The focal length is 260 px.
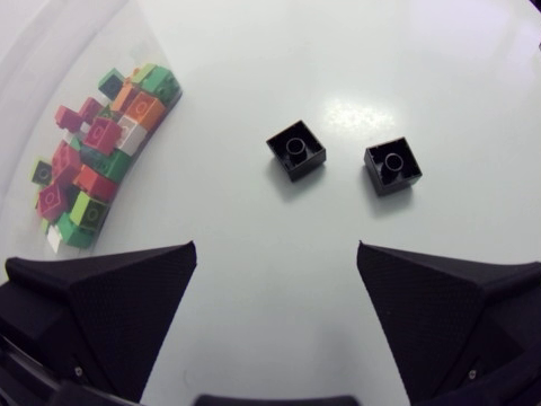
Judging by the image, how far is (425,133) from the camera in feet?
0.585

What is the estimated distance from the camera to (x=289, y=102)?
0.215m

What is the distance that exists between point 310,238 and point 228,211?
0.222 ft

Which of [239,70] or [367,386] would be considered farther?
[239,70]

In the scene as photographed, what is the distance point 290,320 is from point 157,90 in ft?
0.774

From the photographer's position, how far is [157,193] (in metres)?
0.221

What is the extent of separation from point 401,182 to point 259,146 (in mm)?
116

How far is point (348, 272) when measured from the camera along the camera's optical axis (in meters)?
0.167

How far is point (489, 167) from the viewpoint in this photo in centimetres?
15.6

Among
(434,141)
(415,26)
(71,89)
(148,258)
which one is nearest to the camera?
(148,258)

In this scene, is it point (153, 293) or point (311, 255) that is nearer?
point (153, 293)

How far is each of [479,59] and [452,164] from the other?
0.519 ft

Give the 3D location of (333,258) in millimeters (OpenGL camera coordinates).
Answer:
(43, -39, -172)

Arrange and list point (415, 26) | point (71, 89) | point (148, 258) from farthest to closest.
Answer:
point (415, 26) > point (71, 89) > point (148, 258)

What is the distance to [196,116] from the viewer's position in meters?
0.235

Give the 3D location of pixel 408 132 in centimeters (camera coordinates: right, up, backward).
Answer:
(11.3, 5.6, -18.2)

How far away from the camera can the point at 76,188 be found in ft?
0.591

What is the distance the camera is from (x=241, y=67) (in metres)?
0.241

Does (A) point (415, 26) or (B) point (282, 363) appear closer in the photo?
(B) point (282, 363)

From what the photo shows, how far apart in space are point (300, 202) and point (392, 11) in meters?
0.269

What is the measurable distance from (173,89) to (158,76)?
0.090 ft

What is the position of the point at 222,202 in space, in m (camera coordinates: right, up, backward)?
(-0.038, 0.000, -0.203)

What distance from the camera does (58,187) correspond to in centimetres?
16.0
